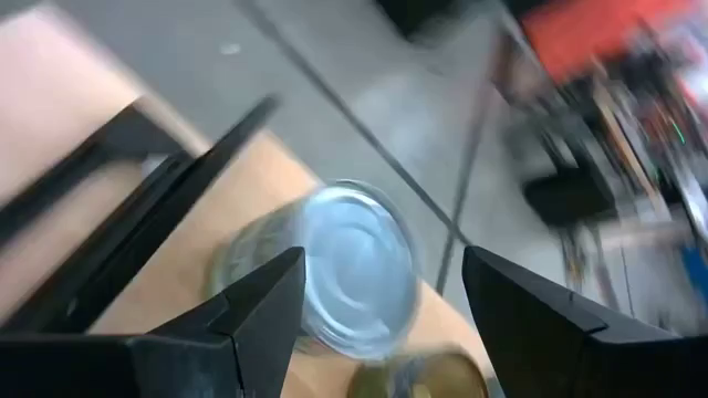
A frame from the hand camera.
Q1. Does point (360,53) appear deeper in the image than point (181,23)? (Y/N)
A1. Y.

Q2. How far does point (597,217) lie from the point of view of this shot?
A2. 2.88 m.

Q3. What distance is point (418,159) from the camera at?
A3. 2.27 m.

